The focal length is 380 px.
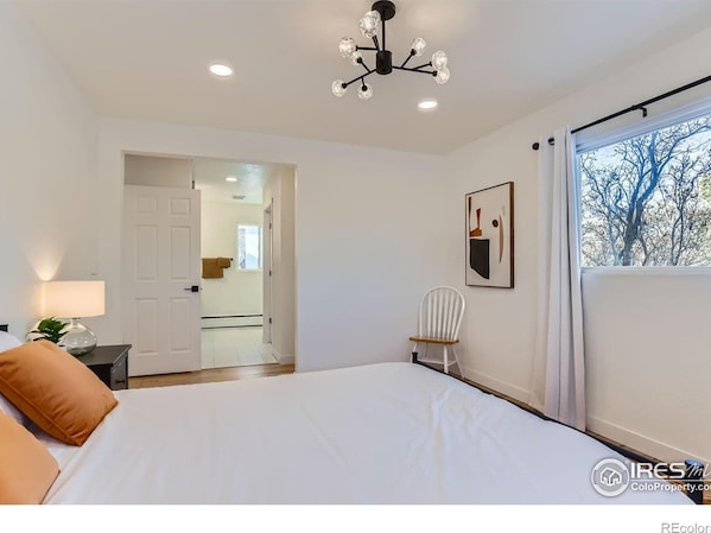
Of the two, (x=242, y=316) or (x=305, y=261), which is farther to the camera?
(x=242, y=316)

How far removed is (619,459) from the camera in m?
1.04

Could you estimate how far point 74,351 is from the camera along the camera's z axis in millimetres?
2121

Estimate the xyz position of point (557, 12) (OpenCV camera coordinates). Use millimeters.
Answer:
(1002, -1261, 1875)

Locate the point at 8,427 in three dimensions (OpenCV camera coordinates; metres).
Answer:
(-0.86, 0.40, 0.94)

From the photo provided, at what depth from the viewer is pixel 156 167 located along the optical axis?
4155 mm

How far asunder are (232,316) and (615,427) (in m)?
6.54

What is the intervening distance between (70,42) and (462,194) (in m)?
3.34

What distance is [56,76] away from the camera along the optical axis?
7.55 feet

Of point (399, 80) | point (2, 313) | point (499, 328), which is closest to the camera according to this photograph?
point (2, 313)

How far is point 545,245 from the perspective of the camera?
2.87 metres

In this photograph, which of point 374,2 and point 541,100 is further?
point 541,100

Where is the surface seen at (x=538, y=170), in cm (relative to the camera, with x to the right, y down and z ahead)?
(146, -77, 302)

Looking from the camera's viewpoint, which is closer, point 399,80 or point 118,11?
point 118,11

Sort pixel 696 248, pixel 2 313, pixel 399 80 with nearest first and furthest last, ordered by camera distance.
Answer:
pixel 2 313
pixel 696 248
pixel 399 80

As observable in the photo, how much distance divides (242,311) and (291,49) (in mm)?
6148

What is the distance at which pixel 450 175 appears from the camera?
4206mm

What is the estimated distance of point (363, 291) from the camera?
3980 mm

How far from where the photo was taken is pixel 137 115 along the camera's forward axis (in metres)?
3.17

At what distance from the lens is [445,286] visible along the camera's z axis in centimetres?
407

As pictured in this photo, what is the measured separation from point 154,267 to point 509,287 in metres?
3.57

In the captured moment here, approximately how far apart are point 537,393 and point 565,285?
89 centimetres

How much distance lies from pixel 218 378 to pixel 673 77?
4.29 metres
